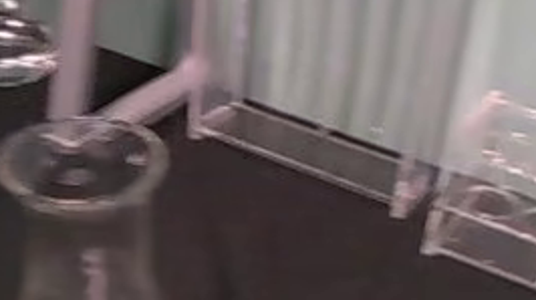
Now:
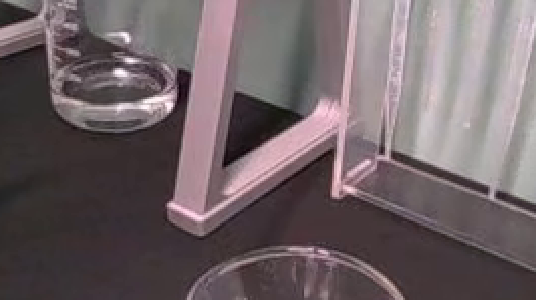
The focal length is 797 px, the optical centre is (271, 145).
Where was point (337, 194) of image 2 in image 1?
[195, 134]
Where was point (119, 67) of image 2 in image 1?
[5, 29]
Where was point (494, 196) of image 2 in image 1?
[327, 133]
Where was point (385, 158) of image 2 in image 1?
[238, 103]
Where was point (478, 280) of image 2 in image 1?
[308, 202]
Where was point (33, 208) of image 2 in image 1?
out of view
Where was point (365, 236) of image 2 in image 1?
[216, 169]
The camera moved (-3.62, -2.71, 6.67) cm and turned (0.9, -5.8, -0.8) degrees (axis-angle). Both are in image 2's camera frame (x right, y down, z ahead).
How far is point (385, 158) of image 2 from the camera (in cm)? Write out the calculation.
Match in image 1: (238, 103)
Lens distortion: small
With the camera's turn undone = (238, 103) rotated by (-0.9, 5.8, 0.8) degrees = (319, 116)
Parallax in x = 319 - 385 = -66 px
Pixels from centre = 319 - 271 = 48 px
Depth = (focal length * move right - pixels from centre * move ahead) / parallax = (797 * (-3.62) - 48 * 6.67) / (-66) = (-2885.14 - 320.16) / (-66) = -3205.3 / (-66) = 48.6 cm
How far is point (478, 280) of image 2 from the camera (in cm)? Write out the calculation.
Match in image 1: (308, 202)
Lens distortion: small
With the camera's turn undone = (308, 202) rotated by (-0.9, 5.8, 0.8) degrees = (389, 216)
Parallax in x = 389 - 478 = -89 px
Pixels from centre = 389 - 271 = 118 px
Depth = (focal length * move right - pixels from centre * move ahead) / parallax = (797 * (-3.62) - 118 * 6.67) / (-89) = (-2885.14 - 787.06) / (-89) = -3672.2 / (-89) = 41.3 cm
